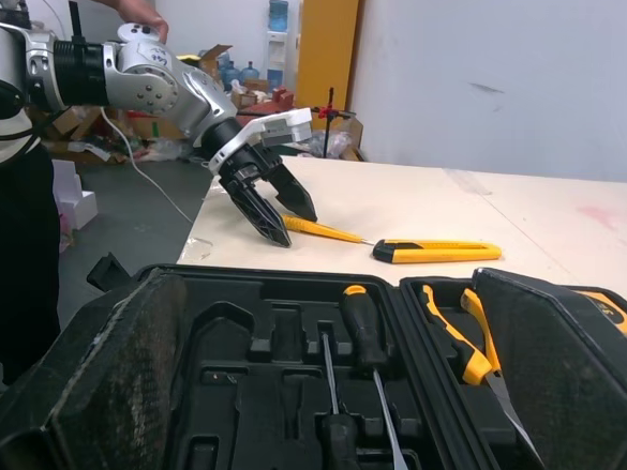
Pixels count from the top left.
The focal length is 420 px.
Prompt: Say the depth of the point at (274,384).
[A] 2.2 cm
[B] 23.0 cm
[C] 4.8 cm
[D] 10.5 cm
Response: B

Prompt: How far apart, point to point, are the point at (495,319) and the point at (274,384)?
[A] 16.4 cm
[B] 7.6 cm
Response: A

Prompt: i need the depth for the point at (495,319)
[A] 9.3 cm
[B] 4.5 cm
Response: A

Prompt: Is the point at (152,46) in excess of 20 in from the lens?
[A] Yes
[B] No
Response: B

